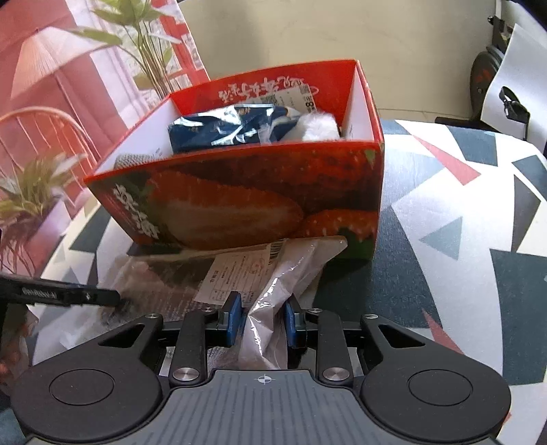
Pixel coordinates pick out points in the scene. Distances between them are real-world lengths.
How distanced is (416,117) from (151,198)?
1.594 metres

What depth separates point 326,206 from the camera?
0.185 metres

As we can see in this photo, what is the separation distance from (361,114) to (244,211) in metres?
0.140

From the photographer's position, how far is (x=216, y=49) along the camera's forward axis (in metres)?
1.296

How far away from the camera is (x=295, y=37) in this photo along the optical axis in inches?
44.54

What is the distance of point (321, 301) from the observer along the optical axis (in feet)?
0.717

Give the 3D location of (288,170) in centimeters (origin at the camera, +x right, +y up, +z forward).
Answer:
(1.8, 4.6, 16.7)

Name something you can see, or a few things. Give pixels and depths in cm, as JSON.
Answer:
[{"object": "blue foil pack", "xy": [232, 128], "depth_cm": 27.0}, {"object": "box", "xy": [246, 192], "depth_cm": 19.4}]

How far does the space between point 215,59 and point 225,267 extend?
1.660 meters

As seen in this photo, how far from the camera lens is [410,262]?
0.213 meters

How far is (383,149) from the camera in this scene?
13.6cm

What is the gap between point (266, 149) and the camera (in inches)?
6.19

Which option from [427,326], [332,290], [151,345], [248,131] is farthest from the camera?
[248,131]

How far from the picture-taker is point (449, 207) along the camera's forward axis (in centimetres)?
23.3

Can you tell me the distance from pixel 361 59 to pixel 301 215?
1.490 meters

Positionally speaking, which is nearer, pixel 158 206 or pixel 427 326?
pixel 427 326

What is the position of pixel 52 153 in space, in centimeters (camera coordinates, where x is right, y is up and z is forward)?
(-45.3, 18.4, 38.7)
